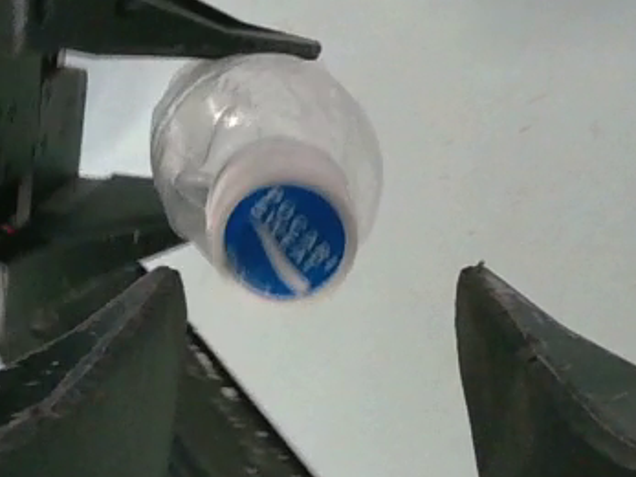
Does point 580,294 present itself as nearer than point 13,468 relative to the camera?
No

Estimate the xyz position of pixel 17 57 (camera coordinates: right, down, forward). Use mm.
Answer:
(-79, -48, 206)

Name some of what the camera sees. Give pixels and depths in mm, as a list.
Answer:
- blue cap (281, 239): 157 mm

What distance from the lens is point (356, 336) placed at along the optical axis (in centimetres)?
45.0

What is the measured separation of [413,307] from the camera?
43.9 cm

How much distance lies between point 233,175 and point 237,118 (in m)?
0.040

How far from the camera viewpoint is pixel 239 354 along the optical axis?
1.572ft

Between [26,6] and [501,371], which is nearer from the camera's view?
[501,371]

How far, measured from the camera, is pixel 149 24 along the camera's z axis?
21.7 centimetres

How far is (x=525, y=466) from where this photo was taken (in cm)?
9.8

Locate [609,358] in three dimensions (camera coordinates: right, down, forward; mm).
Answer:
(35, 14, 96)

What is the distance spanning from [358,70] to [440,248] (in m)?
0.122

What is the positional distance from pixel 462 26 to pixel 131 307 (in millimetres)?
374

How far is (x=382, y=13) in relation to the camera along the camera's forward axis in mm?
475

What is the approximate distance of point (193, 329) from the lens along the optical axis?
19.57 inches

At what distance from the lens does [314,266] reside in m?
0.159

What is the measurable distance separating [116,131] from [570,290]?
0.319 metres

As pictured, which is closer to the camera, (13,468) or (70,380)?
(13,468)
